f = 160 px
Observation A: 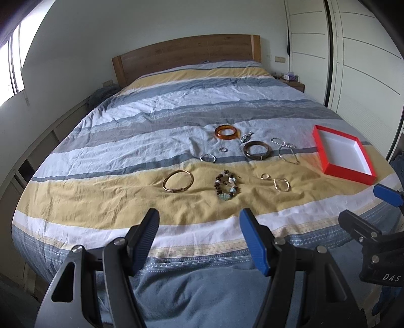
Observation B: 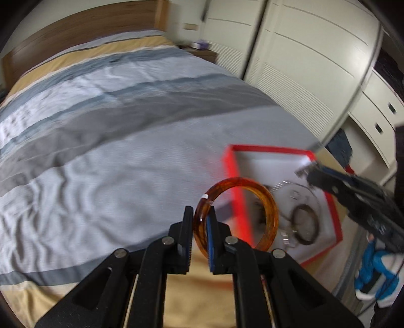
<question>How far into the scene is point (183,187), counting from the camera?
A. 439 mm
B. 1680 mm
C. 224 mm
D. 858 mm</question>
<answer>C</answer>
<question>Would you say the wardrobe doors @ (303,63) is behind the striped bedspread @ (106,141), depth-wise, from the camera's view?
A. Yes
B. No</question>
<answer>A</answer>
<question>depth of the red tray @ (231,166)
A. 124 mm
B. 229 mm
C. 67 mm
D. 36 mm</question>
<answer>B</answer>
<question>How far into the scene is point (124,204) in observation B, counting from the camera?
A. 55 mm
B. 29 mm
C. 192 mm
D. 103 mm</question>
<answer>C</answer>
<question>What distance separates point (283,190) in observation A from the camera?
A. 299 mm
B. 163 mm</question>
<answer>A</answer>
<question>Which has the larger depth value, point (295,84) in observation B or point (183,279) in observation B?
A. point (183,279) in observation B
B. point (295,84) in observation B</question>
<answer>B</answer>
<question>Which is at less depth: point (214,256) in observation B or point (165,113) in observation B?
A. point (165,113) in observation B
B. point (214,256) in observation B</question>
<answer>B</answer>
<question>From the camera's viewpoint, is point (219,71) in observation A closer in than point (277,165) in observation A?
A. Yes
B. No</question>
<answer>B</answer>
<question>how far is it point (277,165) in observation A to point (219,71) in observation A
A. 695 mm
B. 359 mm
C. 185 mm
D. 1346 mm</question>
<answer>D</answer>
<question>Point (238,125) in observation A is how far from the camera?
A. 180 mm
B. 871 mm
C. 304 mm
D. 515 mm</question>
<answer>D</answer>
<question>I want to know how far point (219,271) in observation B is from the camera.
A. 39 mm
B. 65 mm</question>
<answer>B</answer>
